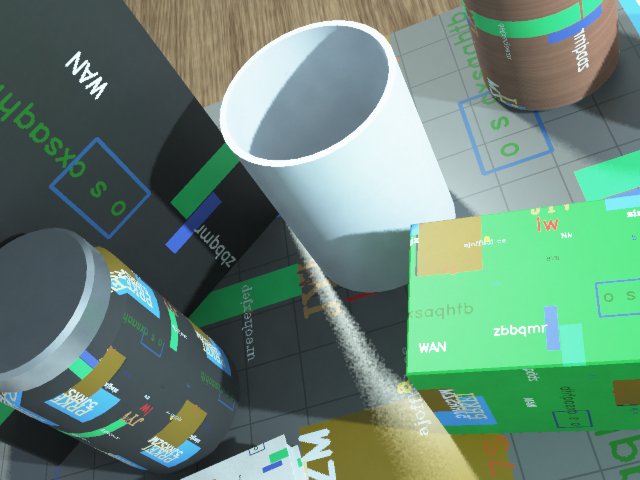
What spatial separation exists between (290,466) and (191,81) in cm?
162.1

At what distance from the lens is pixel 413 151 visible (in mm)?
323

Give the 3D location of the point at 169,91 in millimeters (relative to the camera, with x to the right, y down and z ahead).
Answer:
(-70, -69, 342)

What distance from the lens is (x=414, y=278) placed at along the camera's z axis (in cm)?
29.1

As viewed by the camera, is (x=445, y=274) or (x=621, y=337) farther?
(x=445, y=274)

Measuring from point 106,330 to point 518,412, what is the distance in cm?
16.6

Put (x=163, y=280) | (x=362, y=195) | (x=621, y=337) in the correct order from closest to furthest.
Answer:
(x=621, y=337) → (x=362, y=195) → (x=163, y=280)

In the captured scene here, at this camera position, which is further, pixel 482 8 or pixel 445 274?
pixel 482 8

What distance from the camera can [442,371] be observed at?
267 mm

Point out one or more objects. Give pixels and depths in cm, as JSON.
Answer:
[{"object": "jar", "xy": [108, 356], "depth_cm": 28.6}]

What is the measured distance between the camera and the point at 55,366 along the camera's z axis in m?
0.274

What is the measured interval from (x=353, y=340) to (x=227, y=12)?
5.631 feet

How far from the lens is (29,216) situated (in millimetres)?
319

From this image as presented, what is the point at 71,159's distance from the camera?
12.66 inches

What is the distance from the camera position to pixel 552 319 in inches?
10.30

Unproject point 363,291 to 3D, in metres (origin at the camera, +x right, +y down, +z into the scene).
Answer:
(0.023, 0.027, 0.383)

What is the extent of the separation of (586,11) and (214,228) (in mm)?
216

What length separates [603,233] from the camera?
0.892 ft
